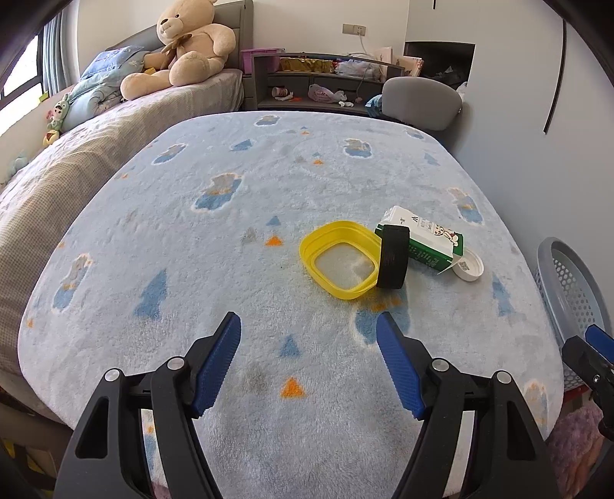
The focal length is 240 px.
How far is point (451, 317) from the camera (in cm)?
17.4
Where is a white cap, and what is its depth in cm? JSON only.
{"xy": [470, 267], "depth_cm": 20.8}
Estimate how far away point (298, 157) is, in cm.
33.2
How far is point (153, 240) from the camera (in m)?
0.21
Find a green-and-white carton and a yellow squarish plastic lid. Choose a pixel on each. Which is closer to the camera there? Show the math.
Green-and-white carton: at (436, 247), depth ≈ 18.7 cm
Yellow squarish plastic lid: at (344, 231), depth ≈ 21.5 cm
Compare the depths: 18.7 < 21.5
Closer to the camera: green-and-white carton
